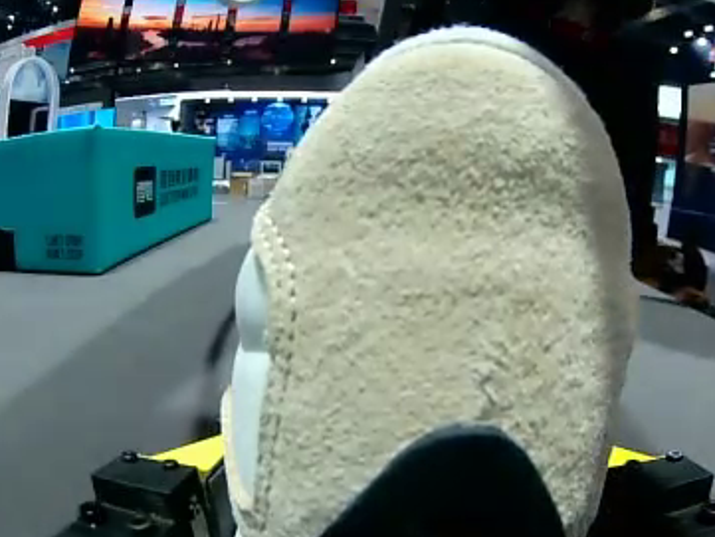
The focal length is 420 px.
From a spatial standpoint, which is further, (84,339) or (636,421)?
(84,339)

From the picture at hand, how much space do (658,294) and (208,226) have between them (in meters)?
0.62

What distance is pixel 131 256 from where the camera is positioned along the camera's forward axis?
417 millimetres

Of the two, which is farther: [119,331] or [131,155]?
[131,155]

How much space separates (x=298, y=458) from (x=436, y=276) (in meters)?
0.03

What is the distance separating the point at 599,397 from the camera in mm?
52

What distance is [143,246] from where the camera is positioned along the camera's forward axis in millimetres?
443

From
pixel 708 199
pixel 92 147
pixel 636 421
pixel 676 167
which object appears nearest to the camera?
pixel 636 421

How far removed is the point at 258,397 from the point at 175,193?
53.5 centimetres

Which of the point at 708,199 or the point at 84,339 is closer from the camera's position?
the point at 84,339

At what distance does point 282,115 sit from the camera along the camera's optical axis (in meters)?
5.51

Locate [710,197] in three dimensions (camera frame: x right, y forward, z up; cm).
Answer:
(319.3, 281.1, 72.1)

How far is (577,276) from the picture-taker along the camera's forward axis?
0.05 meters

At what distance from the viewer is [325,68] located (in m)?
5.45

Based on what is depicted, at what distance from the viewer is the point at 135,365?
20.3 cm

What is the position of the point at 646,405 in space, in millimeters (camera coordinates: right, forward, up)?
(149, 172, -71)

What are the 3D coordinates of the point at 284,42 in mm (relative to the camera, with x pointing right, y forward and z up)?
(-1139, 5307, 3192)

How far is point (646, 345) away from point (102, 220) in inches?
18.84

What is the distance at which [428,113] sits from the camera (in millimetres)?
55

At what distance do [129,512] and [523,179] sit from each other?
8.6 centimetres

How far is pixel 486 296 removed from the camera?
0.05m

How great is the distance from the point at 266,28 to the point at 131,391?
20.543ft

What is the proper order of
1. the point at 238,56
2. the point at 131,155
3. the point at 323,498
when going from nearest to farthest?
the point at 323,498
the point at 131,155
the point at 238,56
